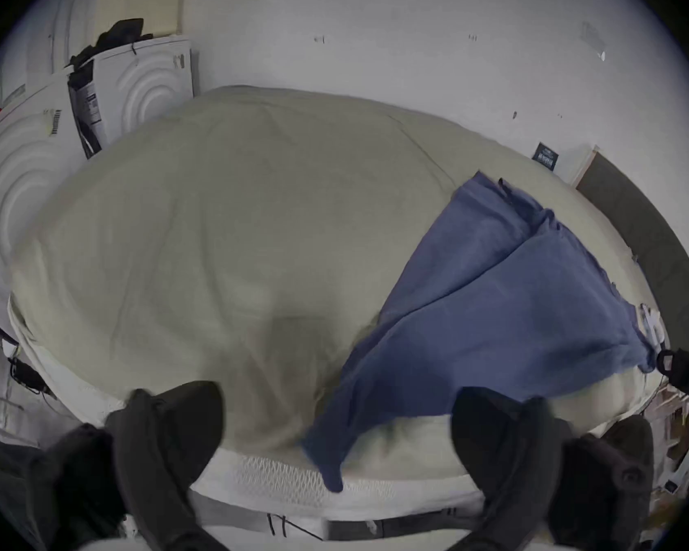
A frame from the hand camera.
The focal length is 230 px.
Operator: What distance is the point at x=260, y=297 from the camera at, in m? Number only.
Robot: 0.175
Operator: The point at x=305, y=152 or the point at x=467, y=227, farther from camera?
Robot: point at x=305, y=152
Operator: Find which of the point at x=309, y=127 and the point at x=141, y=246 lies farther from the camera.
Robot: point at x=309, y=127
